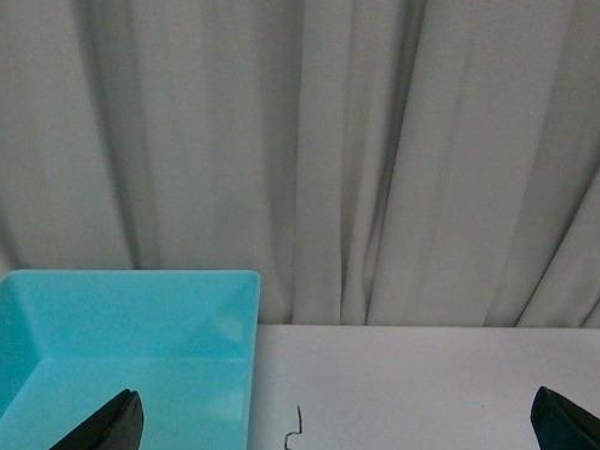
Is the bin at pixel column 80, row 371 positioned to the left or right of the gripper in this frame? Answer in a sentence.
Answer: With respect to the fingers, the bin at pixel column 80, row 371 is located on the left.
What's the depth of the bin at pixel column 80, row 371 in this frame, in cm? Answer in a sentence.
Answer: In this image, the depth of the bin at pixel column 80, row 371 is roughly 48.7 centimetres.
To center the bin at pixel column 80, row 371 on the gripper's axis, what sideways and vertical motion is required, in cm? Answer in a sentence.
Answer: The in-plane displacement from the gripper axis to the bin at pixel column 80, row 371 amounts to 21.5 centimetres left and 24.4 centimetres down.
